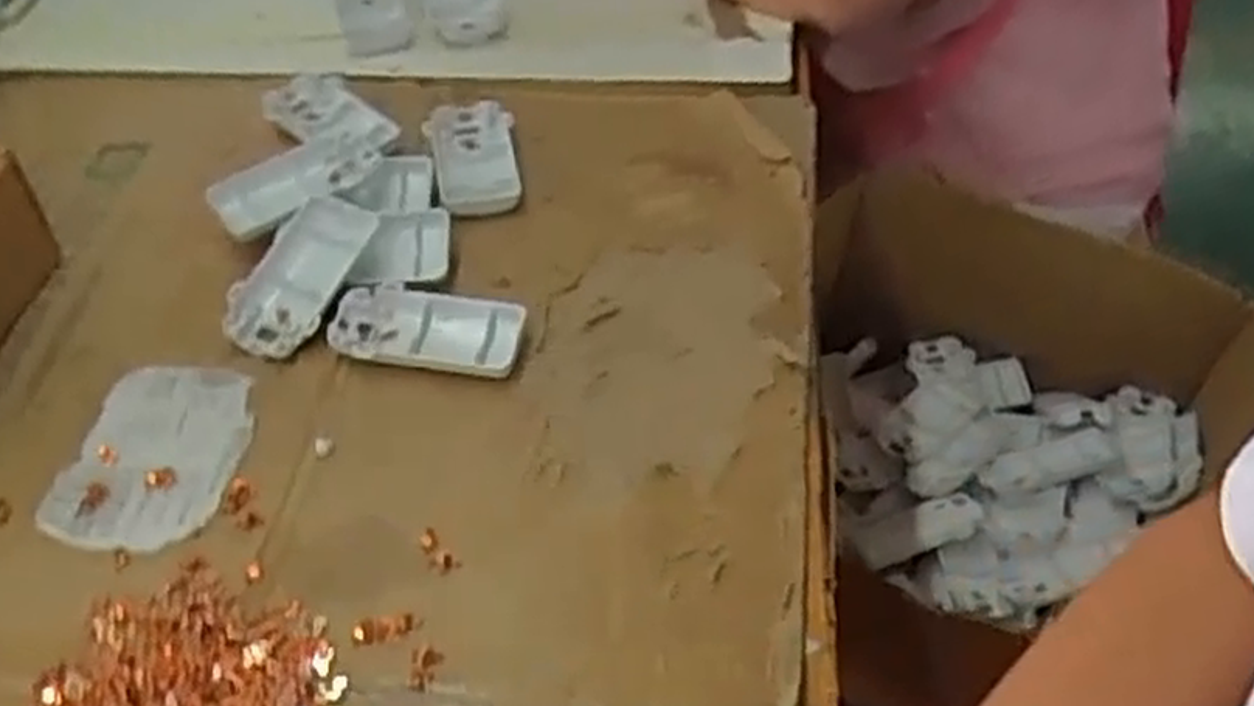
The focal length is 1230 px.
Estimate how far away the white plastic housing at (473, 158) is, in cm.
72.1
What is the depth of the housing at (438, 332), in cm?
62.9
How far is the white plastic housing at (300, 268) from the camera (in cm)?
64.1
